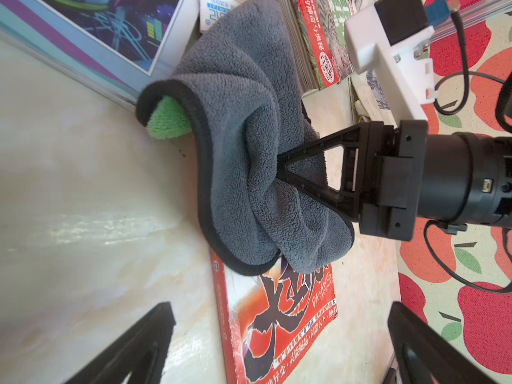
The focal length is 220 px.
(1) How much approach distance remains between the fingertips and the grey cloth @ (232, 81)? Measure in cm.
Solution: ~7.5 centimetres
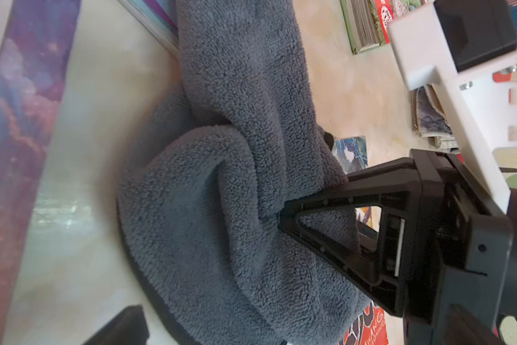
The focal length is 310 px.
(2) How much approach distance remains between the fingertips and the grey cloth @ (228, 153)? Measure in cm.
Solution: ~5.3 centimetres
